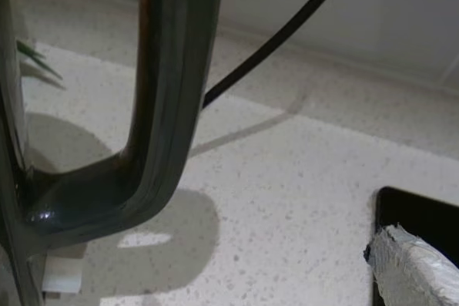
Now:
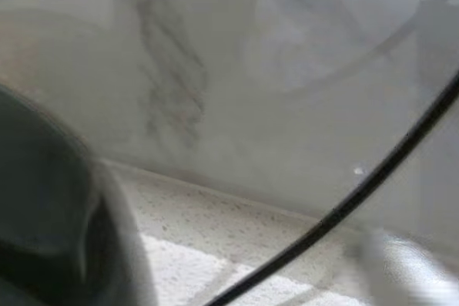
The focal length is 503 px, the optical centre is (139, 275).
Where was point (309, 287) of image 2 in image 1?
[282, 111]
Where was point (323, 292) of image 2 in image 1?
[294, 115]
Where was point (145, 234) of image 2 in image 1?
hidden
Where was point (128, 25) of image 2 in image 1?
out of view
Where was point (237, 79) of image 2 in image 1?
out of view
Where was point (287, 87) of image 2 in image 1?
out of view
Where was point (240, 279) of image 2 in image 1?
[224, 98]
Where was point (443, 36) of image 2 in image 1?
out of view
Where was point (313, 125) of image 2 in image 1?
out of view
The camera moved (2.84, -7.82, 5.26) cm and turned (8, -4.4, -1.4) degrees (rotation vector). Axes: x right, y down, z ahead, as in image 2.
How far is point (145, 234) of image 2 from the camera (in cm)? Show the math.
In image 1: hidden, so can't triangulate
Depth by eye ≈ 32.1 cm
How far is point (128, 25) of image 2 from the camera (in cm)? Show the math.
In image 1: out of view, so can't triangulate
Depth by eye ≈ 27.1 cm
